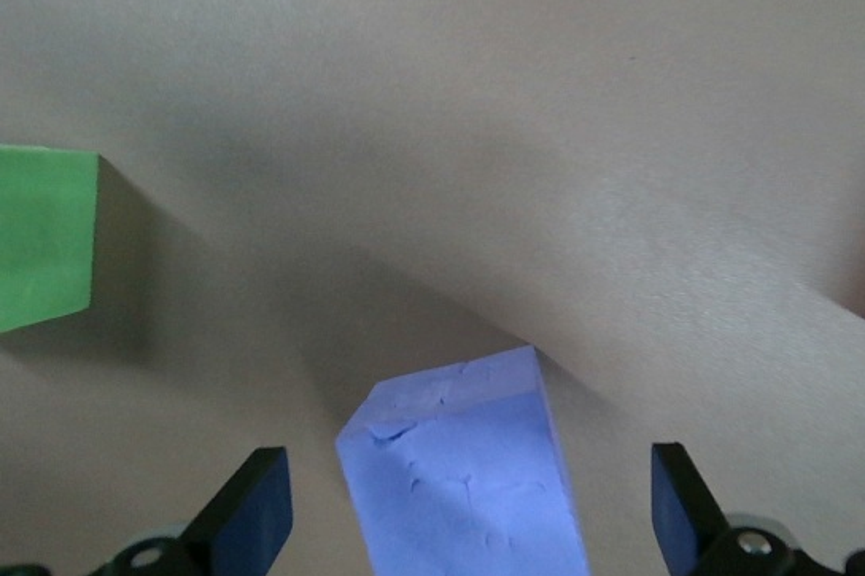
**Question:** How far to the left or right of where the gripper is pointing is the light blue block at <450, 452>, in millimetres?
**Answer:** left by 7 millimeters

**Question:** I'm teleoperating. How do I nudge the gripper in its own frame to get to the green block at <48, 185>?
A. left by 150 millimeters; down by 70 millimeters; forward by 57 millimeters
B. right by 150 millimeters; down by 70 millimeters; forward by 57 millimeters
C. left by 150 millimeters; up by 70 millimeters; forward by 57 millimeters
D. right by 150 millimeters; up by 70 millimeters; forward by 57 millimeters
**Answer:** C. left by 150 millimeters; up by 70 millimeters; forward by 57 millimeters

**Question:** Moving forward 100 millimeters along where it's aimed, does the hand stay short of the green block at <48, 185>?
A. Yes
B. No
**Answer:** B. No

